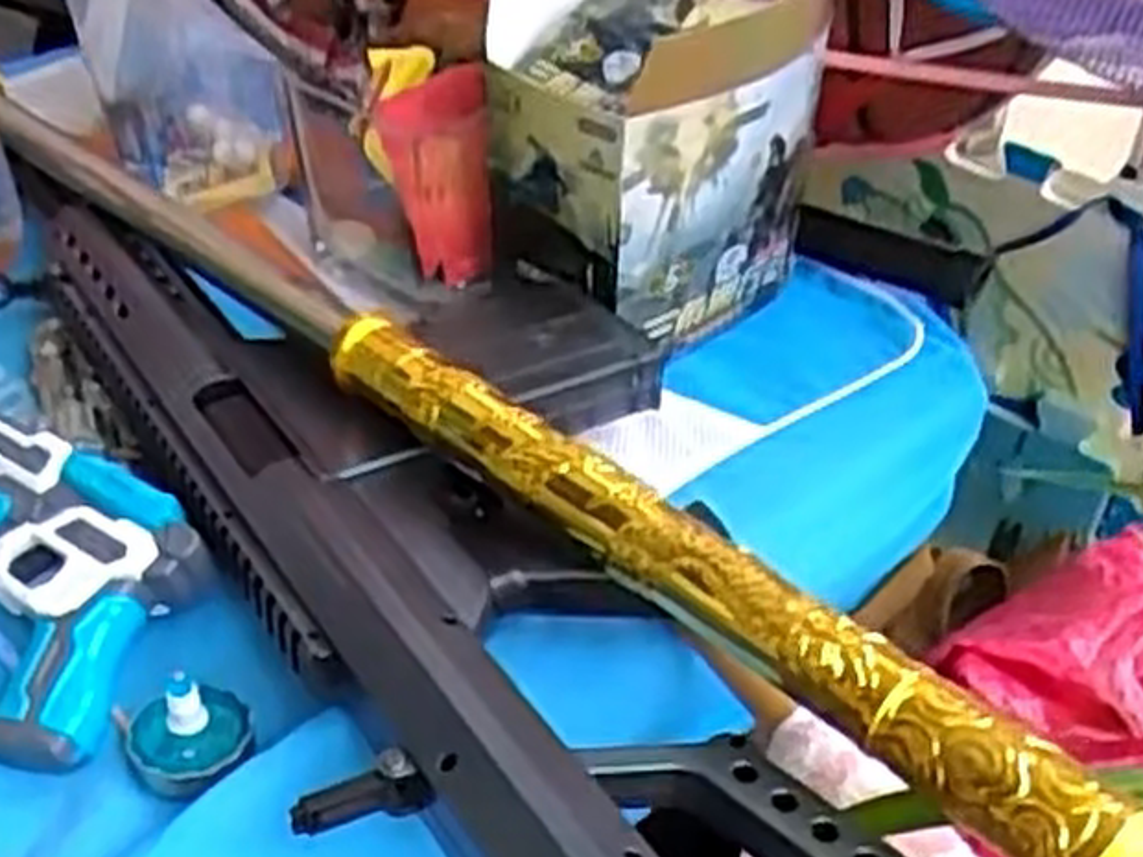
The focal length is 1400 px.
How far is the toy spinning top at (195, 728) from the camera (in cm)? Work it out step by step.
Opposite edges: (139, 782), (233, 693)
Real span ≈ 4.0 cm
Span in pixels = √((233 - 139)² + (782 - 693)²) = 129 px
Depth = focal length × real span / span in pixels = 1400 × 4.0 / 129 = 43.4 cm
